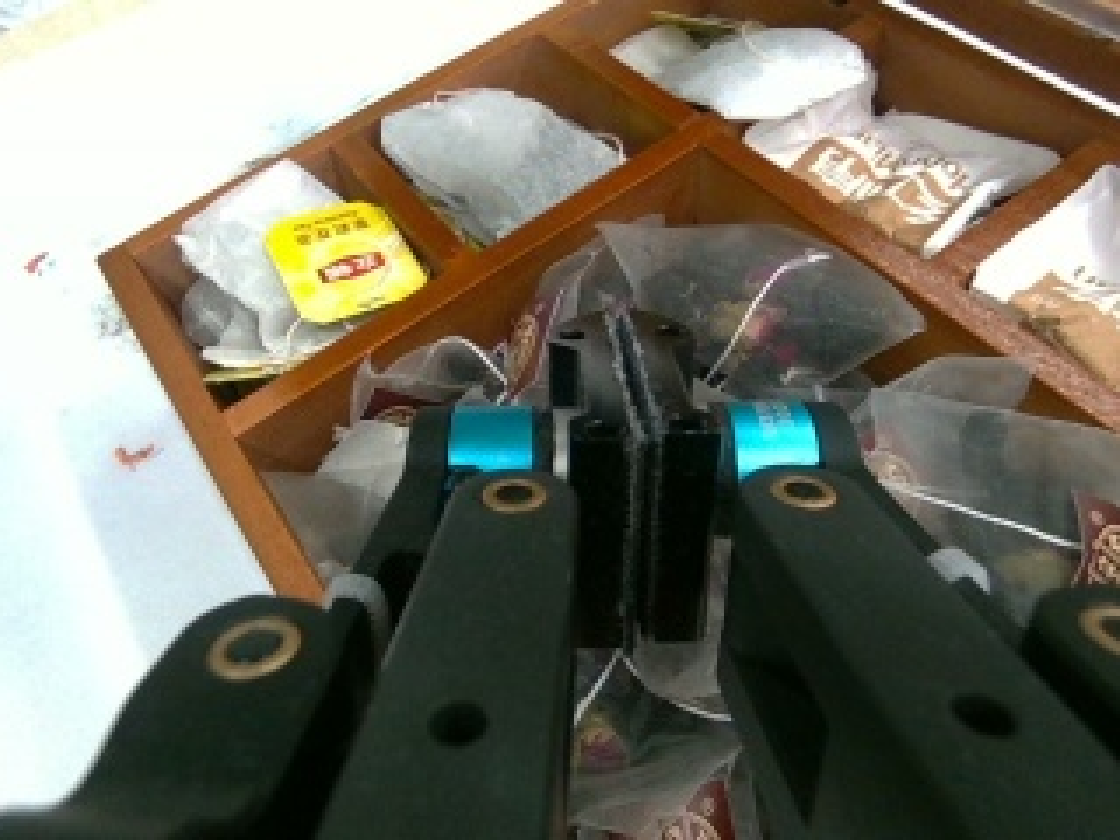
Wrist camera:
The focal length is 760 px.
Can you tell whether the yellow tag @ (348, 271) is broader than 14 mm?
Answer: Yes.
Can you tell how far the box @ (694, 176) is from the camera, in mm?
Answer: 173 mm.
